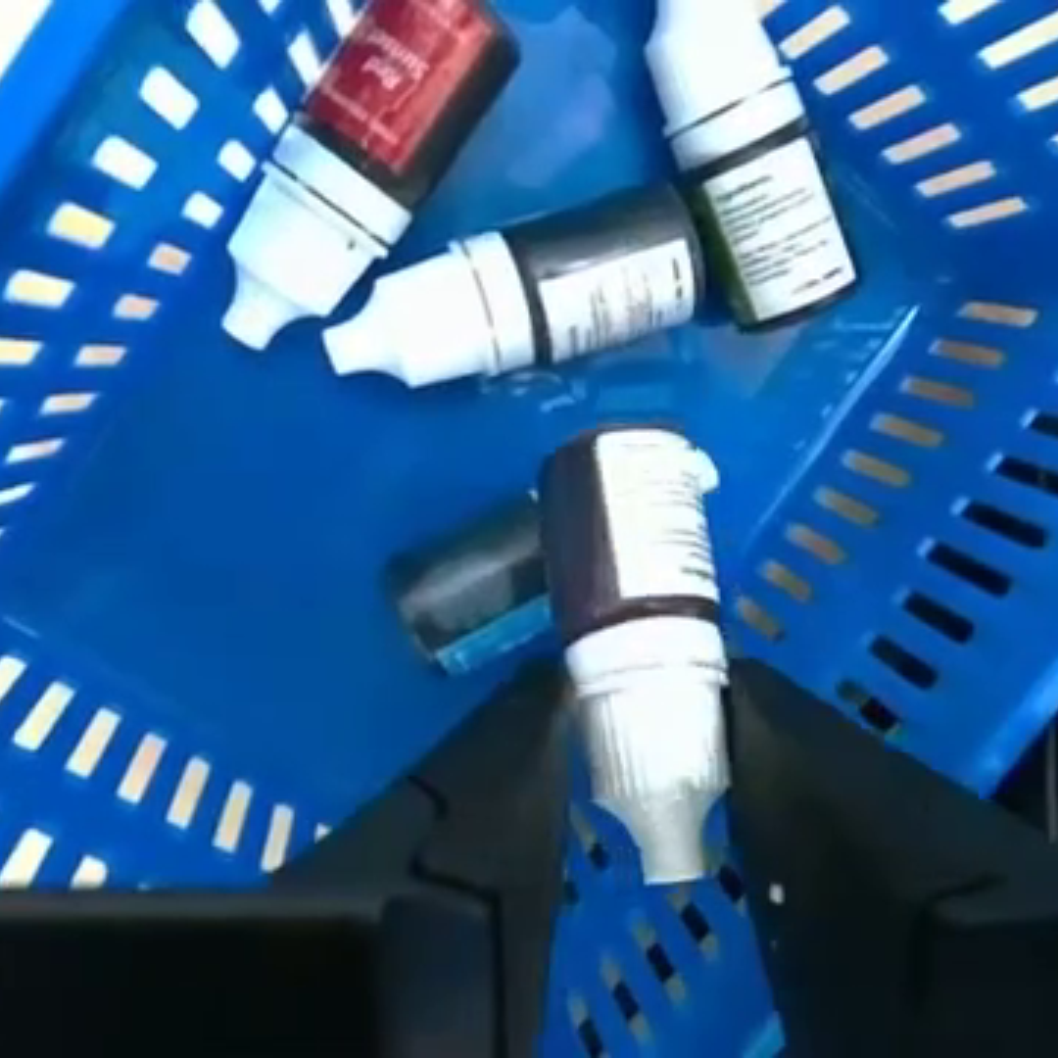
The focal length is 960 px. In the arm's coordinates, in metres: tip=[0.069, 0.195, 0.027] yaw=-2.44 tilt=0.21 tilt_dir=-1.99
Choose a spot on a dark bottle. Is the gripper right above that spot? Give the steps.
Dark bottle: pixel (468, 589)
Spot straight below the gripper: (648, 698)
Offset right in the picture ≈ -0.018 m
Offset up in the picture ≈ 0.006 m
Picture right, in the arm's axes = (cos(yaw), sin(yaw)) = (cos(-2.44), sin(-2.44)) = (-0.764, -0.645)
Picture up, in the arm's axes = (-sin(yaw), cos(yaw)) = (0.645, -0.764)
Move = offset right × picture right + offset up × picture up = -0.018 × (-0.764, -0.645) + 0.006 × (0.645, -0.764) = (0.018, 0.007) m
New position = tip + move = (0.069, 0.195) + (0.018, 0.007) = (0.087, 0.202) m
Length of the move = √(0.018² + 0.007²) = 0.019 m
Lined up (within 0.02 m)? 0.019 < 0.02, so yes
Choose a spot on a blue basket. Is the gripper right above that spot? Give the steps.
Blue basket: pixel (1027, 383)
Spot straight below the gripper: (648, 698)
Offset right in the picture ≈ 0.055 m
Offset up in the picture ≈ 0.033 m
Picture right, in the arm's axes = (cos(yaw), sin(yaw)) = (cos(-2.44), sin(-2.44)) = (-0.764, -0.645)
Picture up, in the arm's axes = (-sin(yaw), cos(yaw)) = (0.645, -0.764)
Move = offset right × picture right + offset up × picture up = 0.055 × (-0.764, -0.645) + 0.033 × (0.645, -0.764) = (-0.021, -0.061) m
New position = tip + move = (0.069, 0.195) + (-0.021, -0.061) = (0.048, 0.134) m
Length of the move = √((-0.021)² + (-0.061)²) = 0.065 m
Lined up (within 0.02 m)? 0.065 ≥ 0.02, so no
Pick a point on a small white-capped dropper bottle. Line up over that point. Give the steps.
Small white-capped dropper bottle: pixel (627, 559)
Spot straight below the gripper: (648, 698)
Offset right in the picture ≈ -0.004 m
Offset up in the picture ≈ 0.018 m
Picture right, in the arm's axes = (cos(yaw), sin(yaw)) = (cos(-2.44), sin(-2.44)) = (-0.764, -0.645)
Picture up, in the arm's axes = (-sin(yaw), cos(yaw)) = (0.645, -0.764)
Move = offset right × picture right + offset up × picture up = -0.004 × (-0.764, -0.645) + 0.018 × (0.645, -0.764) = (0.015, -0.011) m
New position = tip + move = (0.069, 0.195) + (0.015, -0.011) = (0.084, 0.184) m
Length of the move = √(0.015² + (-0.011)²) = 0.019 m
Lined up to begin with (within 0.02 m)? 0.019 < 0.02, so yes
